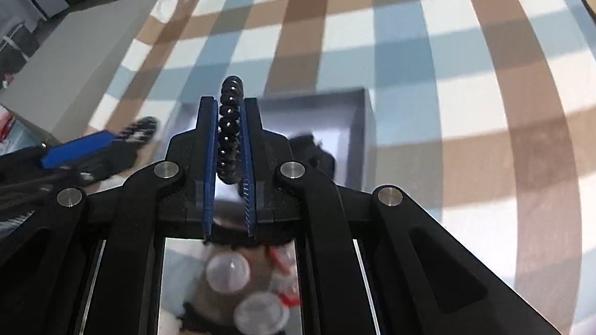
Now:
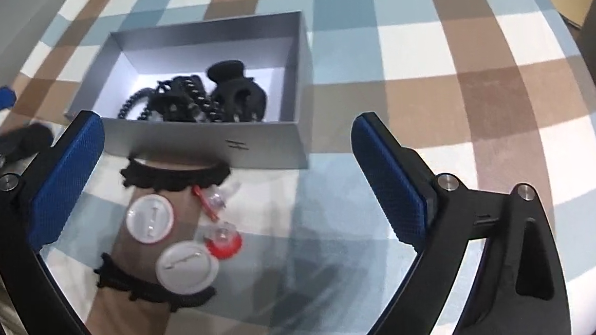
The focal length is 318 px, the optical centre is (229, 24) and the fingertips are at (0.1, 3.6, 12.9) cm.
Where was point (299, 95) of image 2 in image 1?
[365, 162]
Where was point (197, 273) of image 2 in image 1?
[271, 319]
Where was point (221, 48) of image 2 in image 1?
[291, 116]
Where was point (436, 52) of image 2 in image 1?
[490, 105]
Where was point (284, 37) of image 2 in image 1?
[349, 106]
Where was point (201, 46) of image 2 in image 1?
[271, 114]
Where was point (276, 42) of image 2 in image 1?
[341, 110]
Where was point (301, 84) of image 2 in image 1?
[367, 150]
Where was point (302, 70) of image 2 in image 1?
[368, 137]
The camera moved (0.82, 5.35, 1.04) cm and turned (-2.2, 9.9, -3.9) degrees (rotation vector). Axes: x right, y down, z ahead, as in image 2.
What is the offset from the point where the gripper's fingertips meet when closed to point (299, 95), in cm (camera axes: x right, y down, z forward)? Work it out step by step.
Match in image 1: (365, 162)
Lens distortion: too large to triangulate
Estimated depth ≈ 17.6 cm
Right of the camera = (x − centre x) × depth / focal length = (299 − 229) × 17.6 / 318 = 3.9 cm
Down from the camera = (y − centre y) × depth / focal length = (95 − 24) × 17.6 / 318 = 3.9 cm
Offset = (right, down, depth) − fingertips = (3.9, 3.9, 17.6) − (0.1, 3.6, 12.9) = (3.8, 0.3, 4.7) cm
Between the fingers? no
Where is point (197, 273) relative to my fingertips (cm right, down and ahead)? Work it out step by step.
Match in image 1: (271, 319)
Lens distortion: too large to triangulate
Estimated depth ≈ 15.7 cm
Right of the camera ≈ -2.1 cm
Down from the camera ≈ 16.0 cm
Offset = (right, down, depth) − fingertips = (-2.1, 16.0, 15.7) − (0.1, 3.6, 12.9) = (-2.2, 12.4, 2.8) cm
Between the fingers? no
